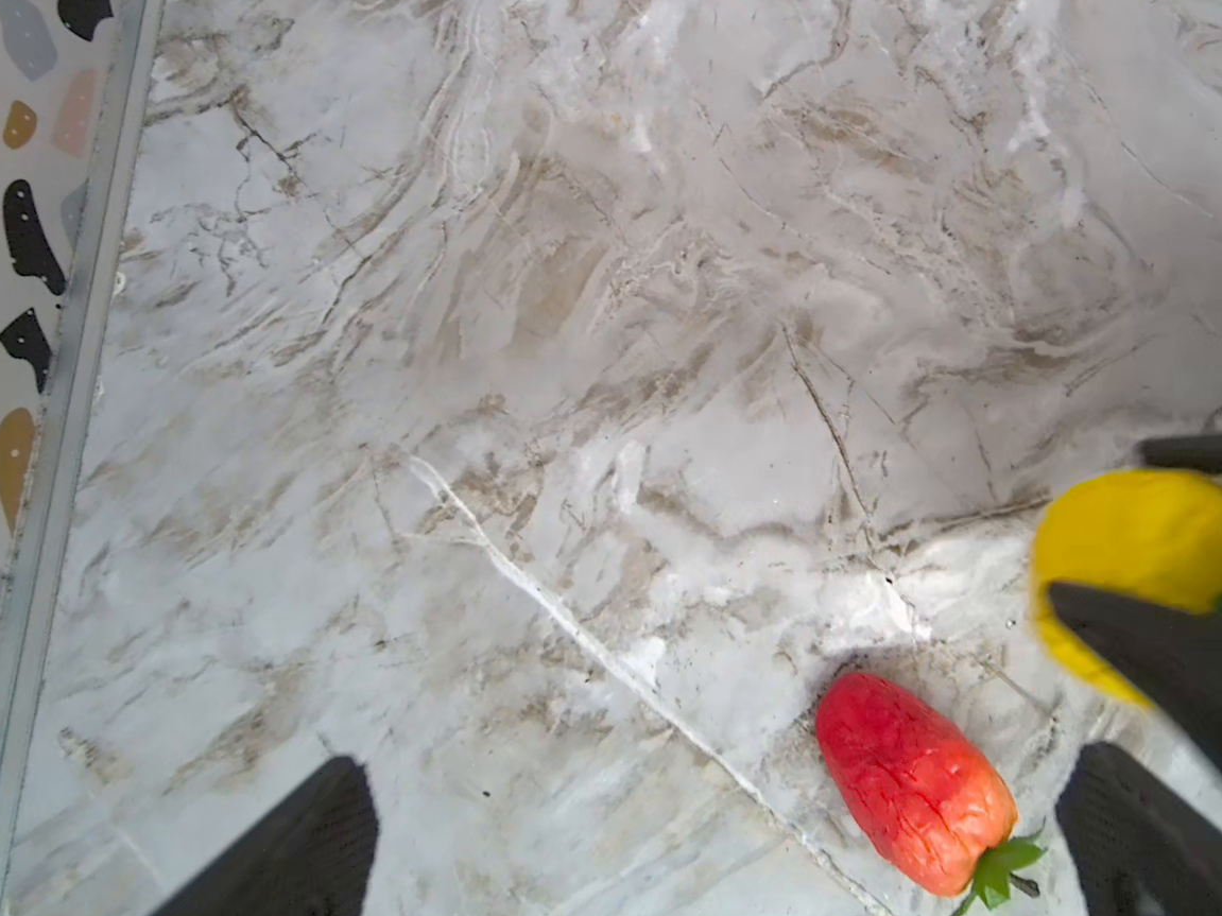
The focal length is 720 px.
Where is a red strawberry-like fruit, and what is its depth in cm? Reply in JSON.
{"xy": [925, 792], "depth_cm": 24.7}
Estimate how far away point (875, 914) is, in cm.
27.6
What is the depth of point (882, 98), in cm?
37.1
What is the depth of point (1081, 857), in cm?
9.1
